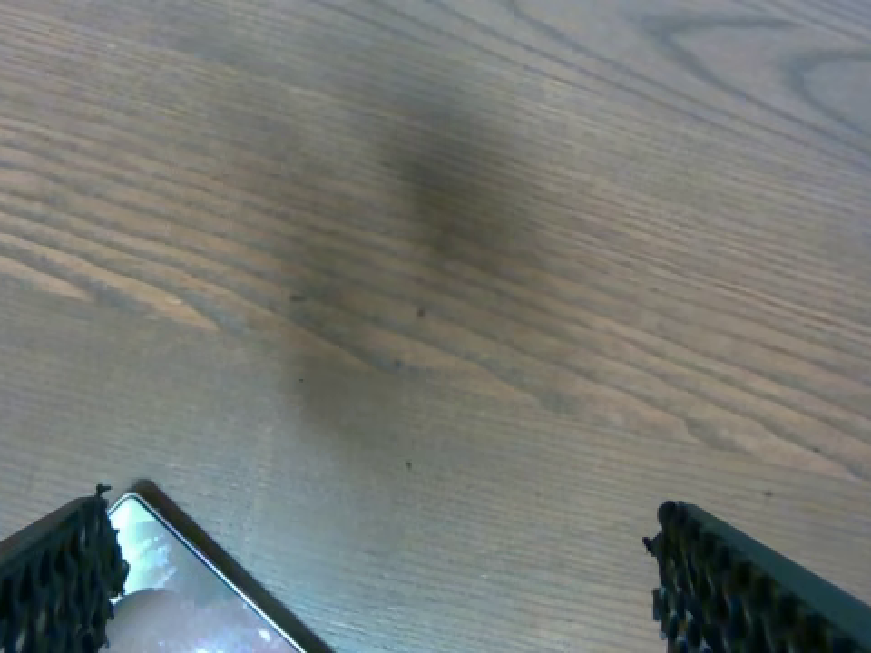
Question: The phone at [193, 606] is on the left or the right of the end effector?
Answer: left

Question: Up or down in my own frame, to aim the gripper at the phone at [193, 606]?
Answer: down

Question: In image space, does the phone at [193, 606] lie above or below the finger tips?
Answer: below

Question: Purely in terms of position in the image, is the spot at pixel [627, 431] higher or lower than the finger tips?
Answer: higher

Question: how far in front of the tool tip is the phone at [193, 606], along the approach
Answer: approximately 100 mm

